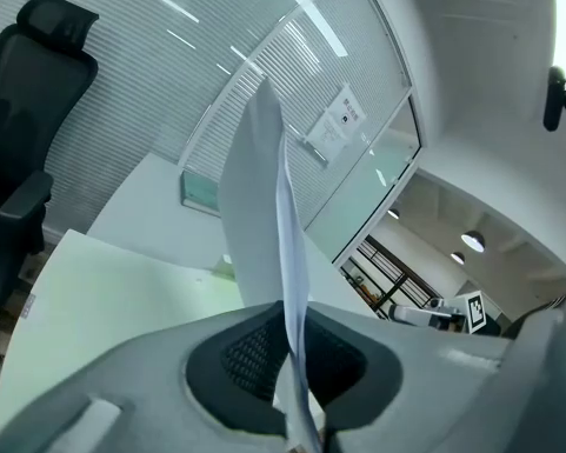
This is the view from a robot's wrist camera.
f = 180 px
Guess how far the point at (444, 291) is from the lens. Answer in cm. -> It's roughly 421.0 cm from the lens.
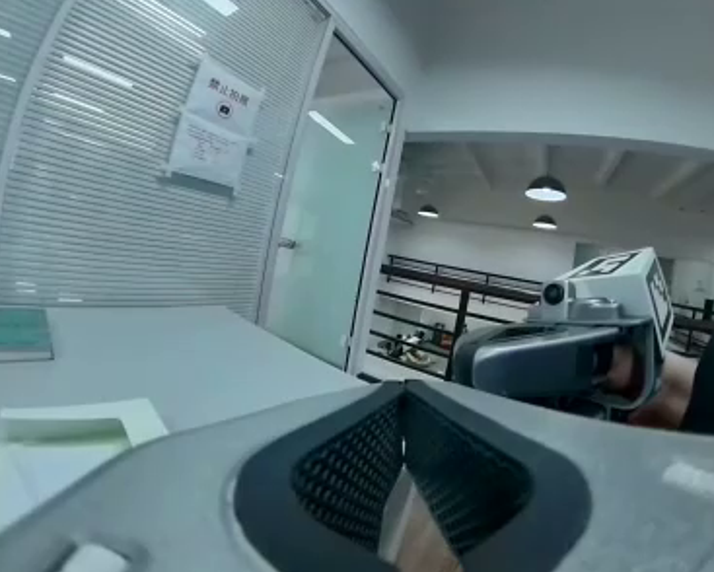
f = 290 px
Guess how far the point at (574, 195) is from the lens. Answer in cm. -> It's roughly 431.5 cm from the lens.
